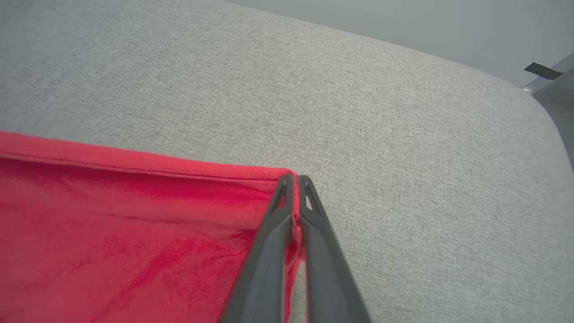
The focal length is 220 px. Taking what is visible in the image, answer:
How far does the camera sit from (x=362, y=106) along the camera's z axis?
0.710ft

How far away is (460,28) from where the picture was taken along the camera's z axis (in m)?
0.383

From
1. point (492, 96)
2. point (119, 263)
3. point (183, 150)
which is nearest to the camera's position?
point (119, 263)

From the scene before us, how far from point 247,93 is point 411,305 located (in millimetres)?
216

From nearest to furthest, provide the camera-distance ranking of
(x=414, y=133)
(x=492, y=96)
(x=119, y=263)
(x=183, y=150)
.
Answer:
(x=119, y=263) < (x=183, y=150) < (x=414, y=133) < (x=492, y=96)

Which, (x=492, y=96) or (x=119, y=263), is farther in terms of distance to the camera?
(x=492, y=96)

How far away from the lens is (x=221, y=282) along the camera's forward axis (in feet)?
0.474

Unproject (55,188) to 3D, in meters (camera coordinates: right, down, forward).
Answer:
(-0.167, 0.020, 0.152)

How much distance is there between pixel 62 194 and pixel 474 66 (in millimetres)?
652

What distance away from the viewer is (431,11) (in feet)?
1.231

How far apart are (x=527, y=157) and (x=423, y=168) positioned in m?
0.135

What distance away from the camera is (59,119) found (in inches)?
7.02

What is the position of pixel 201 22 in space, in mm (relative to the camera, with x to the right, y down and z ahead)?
(-98, -159, 249)

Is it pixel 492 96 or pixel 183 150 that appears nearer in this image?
pixel 183 150

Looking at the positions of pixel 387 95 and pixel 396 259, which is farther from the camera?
pixel 387 95

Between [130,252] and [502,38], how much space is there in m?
0.614

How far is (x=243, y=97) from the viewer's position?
8.03 inches

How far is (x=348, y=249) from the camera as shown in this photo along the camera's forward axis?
16.2 cm

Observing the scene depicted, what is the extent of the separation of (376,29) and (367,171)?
379 millimetres

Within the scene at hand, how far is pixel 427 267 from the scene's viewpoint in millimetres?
163

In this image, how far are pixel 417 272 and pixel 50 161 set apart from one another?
0.908 ft

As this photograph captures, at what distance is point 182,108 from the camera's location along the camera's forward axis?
0.193 metres

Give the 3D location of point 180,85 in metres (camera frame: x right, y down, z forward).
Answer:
(-0.098, -0.070, 0.203)
